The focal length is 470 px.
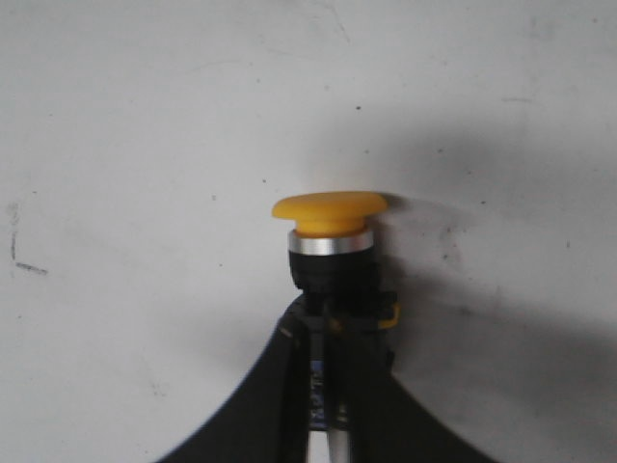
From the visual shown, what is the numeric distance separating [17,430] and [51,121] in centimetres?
14.5

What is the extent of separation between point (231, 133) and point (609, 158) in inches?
4.98

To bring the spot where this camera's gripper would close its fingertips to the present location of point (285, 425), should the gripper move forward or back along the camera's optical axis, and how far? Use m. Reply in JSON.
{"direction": "back", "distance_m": 0.046}

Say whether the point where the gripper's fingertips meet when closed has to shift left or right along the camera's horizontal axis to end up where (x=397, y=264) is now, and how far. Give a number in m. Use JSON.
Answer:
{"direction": "right", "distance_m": 0.030}

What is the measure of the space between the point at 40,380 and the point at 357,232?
0.168 m

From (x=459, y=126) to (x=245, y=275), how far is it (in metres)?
0.095

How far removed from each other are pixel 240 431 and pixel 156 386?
0.148 m

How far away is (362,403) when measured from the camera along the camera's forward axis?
0.075 m

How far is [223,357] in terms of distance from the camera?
7.54 inches

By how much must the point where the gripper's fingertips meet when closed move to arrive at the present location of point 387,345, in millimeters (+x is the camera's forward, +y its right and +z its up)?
(45, 25, -11)

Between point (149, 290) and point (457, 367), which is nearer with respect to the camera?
point (457, 367)

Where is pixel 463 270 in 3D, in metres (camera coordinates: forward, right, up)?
(0.163, 0.054, -0.017)

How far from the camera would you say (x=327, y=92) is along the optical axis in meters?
0.168

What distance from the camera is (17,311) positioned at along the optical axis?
0.215m

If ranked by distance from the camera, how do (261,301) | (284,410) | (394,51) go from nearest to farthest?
(284,410) < (394,51) < (261,301)

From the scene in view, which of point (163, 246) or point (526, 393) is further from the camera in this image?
point (163, 246)

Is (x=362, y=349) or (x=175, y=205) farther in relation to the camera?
(x=175, y=205)

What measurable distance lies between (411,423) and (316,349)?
2.64 inches

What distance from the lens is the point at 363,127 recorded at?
166 mm

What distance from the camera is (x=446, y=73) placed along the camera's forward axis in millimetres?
157

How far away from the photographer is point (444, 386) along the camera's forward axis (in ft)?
0.556

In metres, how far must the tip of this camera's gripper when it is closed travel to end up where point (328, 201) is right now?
0.049

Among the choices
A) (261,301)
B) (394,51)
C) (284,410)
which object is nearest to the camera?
(284,410)

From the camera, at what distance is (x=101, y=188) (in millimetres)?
197

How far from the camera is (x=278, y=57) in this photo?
171 millimetres

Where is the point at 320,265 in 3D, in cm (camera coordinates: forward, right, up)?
(14.4, 0.5, -1.4)

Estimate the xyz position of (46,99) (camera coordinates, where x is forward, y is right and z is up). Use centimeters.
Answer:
(19.9, -10.7, 5.0)
